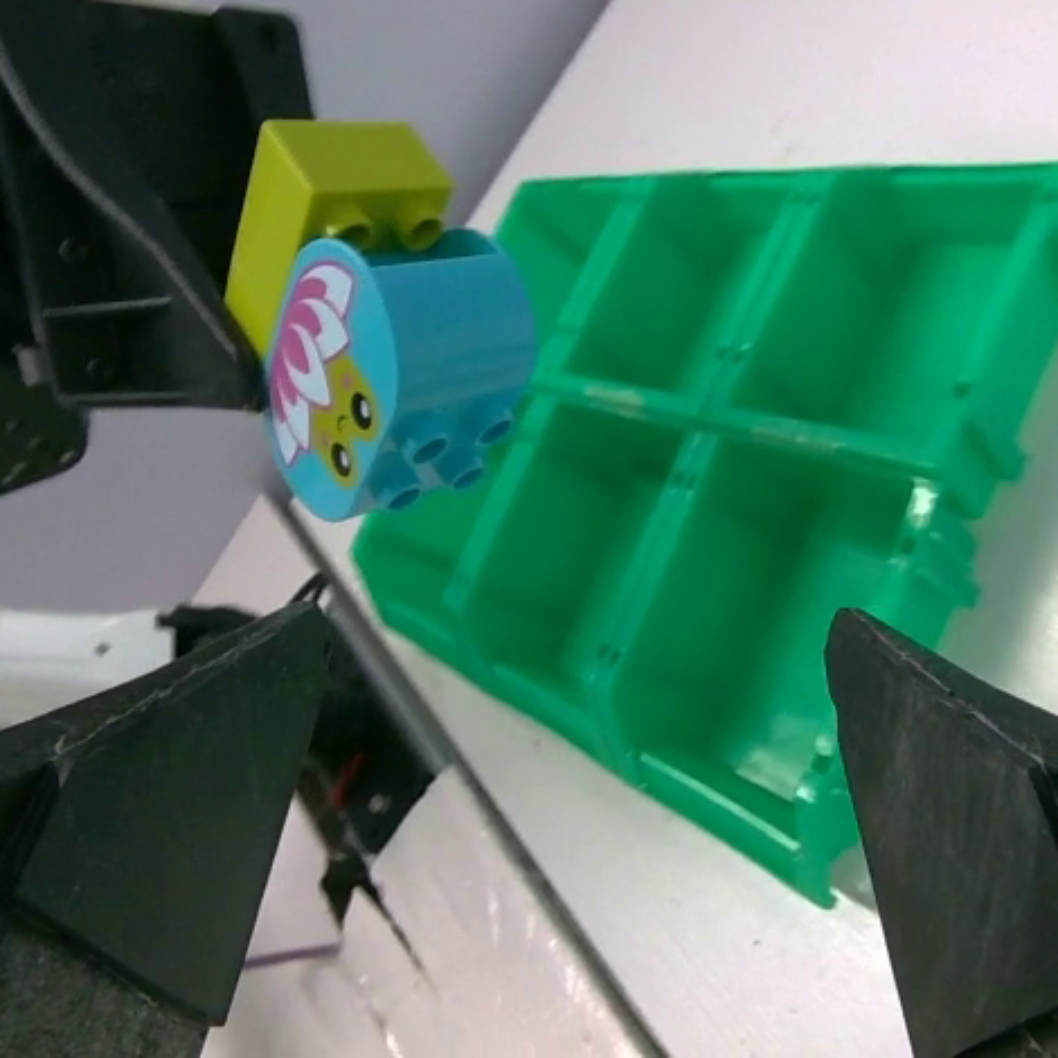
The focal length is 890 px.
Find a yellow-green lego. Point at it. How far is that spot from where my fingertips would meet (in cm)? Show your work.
Where the fingertips would meet: pixel (573, 623), depth ~ 14.9 cm
Yellow-green lego: pixel (370, 185), depth ~ 16.2 cm
Forward = object depth - fingertip depth = 16.2 - 14.9 = 1.3 cm
Right of the fingertips ~ -3.8 cm
Down from the fingertips ~ -7.9 cm
Total distance = sqrt(forward**2 + right**2 + down**2) = sqrt(1.3**2 + (-3.8)**2 + (-7.9)**2) = 8.9 cm
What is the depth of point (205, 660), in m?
0.11
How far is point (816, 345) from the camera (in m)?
0.45
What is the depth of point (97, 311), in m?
0.22
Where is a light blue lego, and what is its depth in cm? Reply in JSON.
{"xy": [431, 372], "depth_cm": 15.6}
